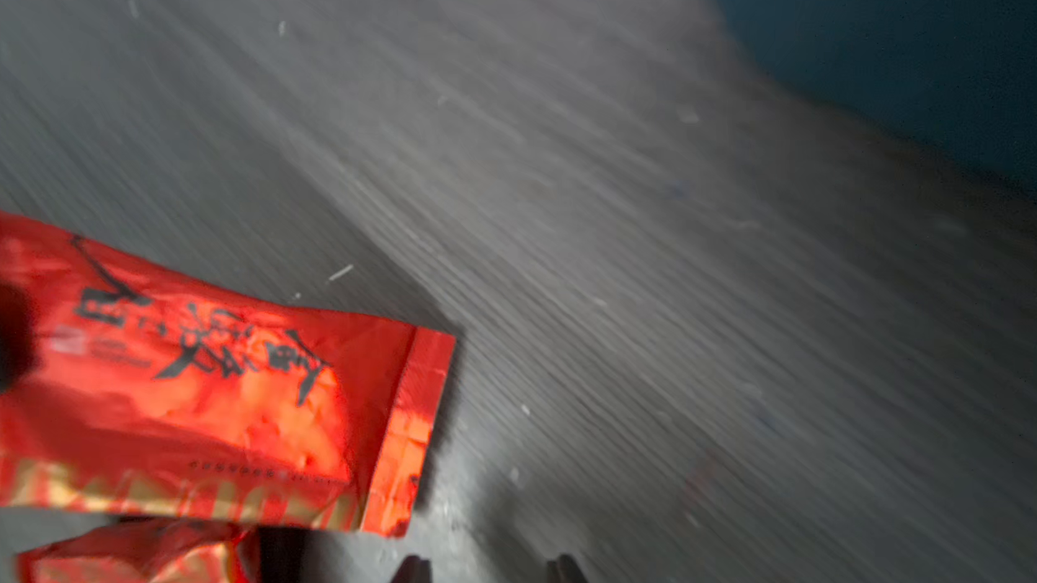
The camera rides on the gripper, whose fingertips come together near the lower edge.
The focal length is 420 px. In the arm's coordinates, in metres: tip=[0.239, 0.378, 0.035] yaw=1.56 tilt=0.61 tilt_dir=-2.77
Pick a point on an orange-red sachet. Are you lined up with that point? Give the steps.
Orange-red sachet: at (188, 399)
Spot straight below the gripper: (520, 542)
Gap right in the picture ~ -0.060 m
Gap up in the picture ~ 0.037 m
Picture right, in the arm's axes = (cos(yaw), sin(yaw)) = (cos(1.56), sin(1.56)) = (0.011, 1.000)
Picture up, in the arm's axes = (-sin(yaw), cos(yaw)) = (-1.000, 0.011)
Move = gap right * picture right + gap up * picture up = -0.060 * (0.011, 1.000) + 0.037 * (-1.000, 0.011) = (-0.038, -0.060) m
New position = tip + move = (0.239, 0.378) + (-0.038, -0.060) = (0.201, 0.318) m
Distance to move = sqrt((-0.038)**2 + (-0.060)**2) = 0.071 m
Lined up (within 0.02 m)? 0.071 >= 0.02, so no
